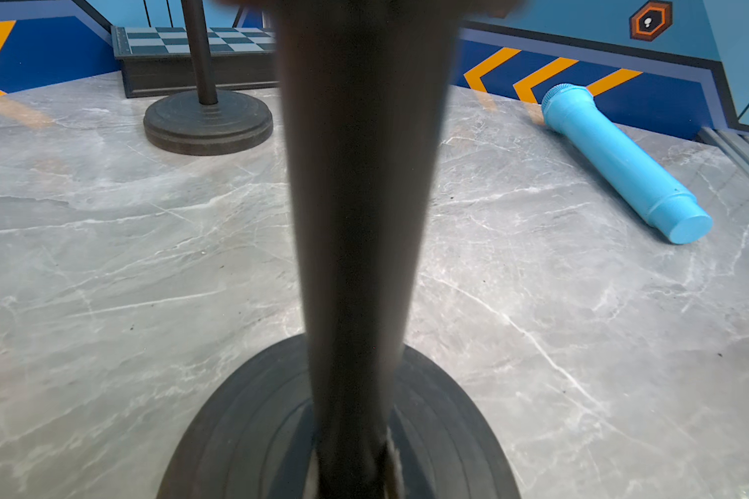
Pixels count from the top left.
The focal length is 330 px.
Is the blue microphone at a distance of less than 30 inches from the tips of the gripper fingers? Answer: yes
